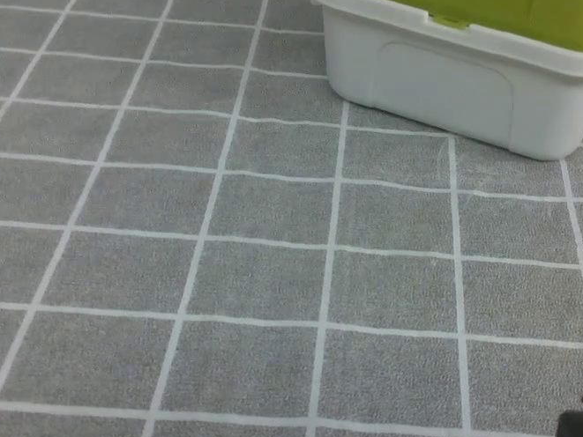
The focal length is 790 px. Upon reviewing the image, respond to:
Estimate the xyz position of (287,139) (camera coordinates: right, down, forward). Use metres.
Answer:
(-0.002, -0.037, 0.383)

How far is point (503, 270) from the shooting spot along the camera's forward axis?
1.036 ft

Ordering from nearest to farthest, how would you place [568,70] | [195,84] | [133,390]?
[133,390] < [568,70] < [195,84]

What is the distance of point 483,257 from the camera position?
1.057ft

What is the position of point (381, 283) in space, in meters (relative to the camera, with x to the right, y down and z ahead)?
(0.035, 0.025, 0.310)

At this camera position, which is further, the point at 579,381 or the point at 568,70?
the point at 568,70

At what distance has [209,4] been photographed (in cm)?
48.9

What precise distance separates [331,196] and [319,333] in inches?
3.17

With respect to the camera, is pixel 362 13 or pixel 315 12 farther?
pixel 315 12

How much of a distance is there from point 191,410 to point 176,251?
78 mm

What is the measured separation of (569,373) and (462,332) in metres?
0.04

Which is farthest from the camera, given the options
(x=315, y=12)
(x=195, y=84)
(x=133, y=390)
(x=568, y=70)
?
(x=315, y=12)

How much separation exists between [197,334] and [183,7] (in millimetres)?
256

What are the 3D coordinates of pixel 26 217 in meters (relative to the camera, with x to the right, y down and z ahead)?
(-0.107, 0.000, 0.339)

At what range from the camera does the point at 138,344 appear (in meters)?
0.29

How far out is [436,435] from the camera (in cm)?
25.7

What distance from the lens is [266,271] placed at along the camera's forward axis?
315mm

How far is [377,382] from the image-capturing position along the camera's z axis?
0.898 feet

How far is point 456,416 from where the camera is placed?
263 millimetres

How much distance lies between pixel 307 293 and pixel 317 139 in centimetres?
10.3

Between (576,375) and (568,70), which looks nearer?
(576,375)

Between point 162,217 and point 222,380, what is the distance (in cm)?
9.1

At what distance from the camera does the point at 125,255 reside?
0.32 meters
